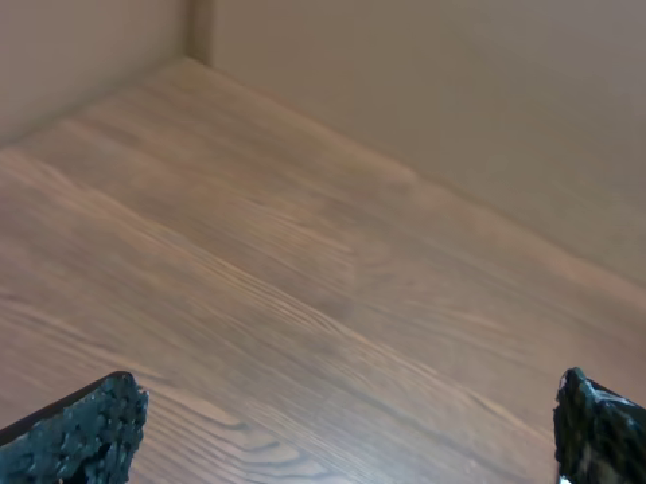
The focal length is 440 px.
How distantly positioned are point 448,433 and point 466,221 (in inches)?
14.90

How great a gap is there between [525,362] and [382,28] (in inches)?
21.39

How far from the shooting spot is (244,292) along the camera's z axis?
1.801 feet

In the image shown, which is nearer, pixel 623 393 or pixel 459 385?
pixel 459 385

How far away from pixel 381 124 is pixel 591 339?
493 millimetres

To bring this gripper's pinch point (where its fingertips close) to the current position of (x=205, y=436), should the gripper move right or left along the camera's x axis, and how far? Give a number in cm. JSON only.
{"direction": "left", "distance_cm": 12.0}

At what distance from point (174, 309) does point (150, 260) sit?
0.08m

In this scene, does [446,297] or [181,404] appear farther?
[446,297]

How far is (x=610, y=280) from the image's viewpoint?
0.73 meters

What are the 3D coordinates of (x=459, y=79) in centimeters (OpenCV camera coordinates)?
(21.7, -25.7, 67.7)

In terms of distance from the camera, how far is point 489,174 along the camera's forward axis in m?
0.75

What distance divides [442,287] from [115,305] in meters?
0.42

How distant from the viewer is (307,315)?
547 mm

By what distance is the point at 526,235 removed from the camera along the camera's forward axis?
0.76 m

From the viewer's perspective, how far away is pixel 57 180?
23.43 inches

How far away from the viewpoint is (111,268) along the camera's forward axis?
0.53 m

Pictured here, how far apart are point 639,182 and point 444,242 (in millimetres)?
319

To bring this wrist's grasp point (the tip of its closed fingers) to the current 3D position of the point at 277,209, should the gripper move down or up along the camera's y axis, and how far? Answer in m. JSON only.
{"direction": "up", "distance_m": 0.083}

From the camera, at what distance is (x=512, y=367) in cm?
56.5

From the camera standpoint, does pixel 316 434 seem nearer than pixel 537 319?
Yes

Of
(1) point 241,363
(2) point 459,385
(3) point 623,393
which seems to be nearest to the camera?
(1) point 241,363

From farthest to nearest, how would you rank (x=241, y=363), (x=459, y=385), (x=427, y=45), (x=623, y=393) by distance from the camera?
(x=427, y=45) > (x=623, y=393) > (x=459, y=385) > (x=241, y=363)

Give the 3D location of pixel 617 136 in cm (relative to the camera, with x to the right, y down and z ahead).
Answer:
(44.4, -16.0, 62.5)

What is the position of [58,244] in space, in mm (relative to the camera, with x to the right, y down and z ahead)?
(-310, 2, 534)

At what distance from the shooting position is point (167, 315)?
506 millimetres

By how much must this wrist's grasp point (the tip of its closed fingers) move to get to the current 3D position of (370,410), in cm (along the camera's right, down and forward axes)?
(4.8, 15.5, 39.0)

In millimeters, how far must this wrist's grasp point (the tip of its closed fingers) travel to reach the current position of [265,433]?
391
